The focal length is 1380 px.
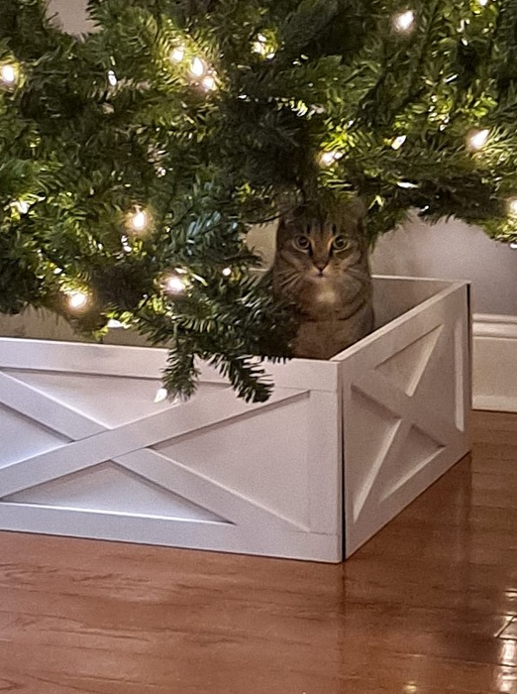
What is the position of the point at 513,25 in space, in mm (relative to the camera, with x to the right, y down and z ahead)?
(361, -455, 1930)

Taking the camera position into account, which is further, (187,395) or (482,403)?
(482,403)

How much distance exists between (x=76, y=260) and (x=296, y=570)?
1.95ft

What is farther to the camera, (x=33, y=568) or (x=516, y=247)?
(x=516, y=247)

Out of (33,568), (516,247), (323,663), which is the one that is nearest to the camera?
(323,663)

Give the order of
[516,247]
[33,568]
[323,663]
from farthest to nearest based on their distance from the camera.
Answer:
1. [516,247]
2. [33,568]
3. [323,663]

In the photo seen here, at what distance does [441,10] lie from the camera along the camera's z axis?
1.85 m

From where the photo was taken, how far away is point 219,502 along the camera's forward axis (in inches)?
88.0

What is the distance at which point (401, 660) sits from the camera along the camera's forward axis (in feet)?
6.08

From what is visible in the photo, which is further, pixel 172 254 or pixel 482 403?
pixel 482 403

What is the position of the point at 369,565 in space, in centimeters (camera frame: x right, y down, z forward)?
(18, 34, 217)

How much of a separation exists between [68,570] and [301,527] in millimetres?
371

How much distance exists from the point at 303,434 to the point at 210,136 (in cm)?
51

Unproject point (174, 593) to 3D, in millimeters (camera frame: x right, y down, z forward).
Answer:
(-125, 368, 2077)

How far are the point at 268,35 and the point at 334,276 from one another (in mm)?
499

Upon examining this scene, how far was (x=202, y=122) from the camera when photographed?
79.1 inches

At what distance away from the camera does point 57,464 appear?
2313 millimetres

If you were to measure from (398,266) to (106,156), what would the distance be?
1246 mm

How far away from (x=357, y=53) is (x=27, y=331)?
100 cm

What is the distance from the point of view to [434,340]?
2553 mm

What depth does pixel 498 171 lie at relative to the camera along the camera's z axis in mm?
2027

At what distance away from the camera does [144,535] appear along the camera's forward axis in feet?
7.49

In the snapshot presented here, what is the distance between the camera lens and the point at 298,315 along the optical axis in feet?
7.49
